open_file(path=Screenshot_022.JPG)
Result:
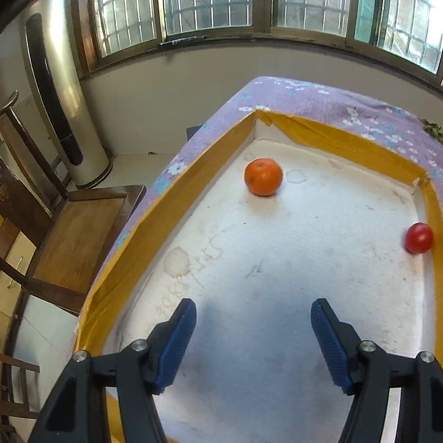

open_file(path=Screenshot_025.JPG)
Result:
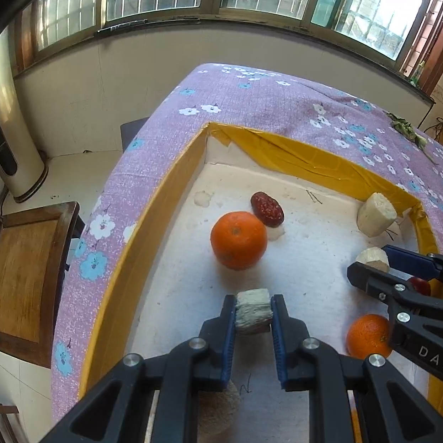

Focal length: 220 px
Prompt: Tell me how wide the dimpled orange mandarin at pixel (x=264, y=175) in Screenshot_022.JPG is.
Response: 3.5 cm

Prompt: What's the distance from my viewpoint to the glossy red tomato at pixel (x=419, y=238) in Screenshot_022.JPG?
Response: 15.7 cm

